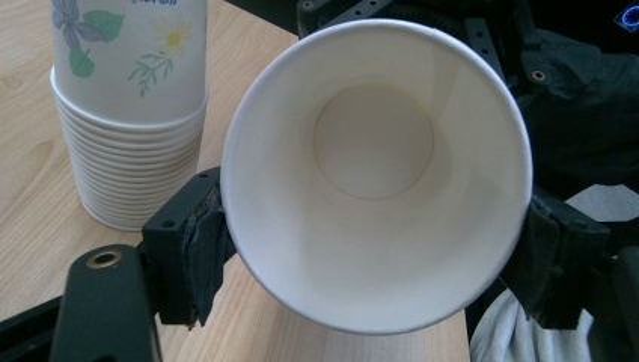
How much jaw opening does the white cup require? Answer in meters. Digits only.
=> 0.074
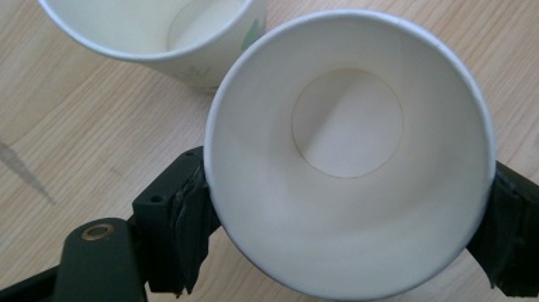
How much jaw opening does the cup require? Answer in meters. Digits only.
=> 0.074
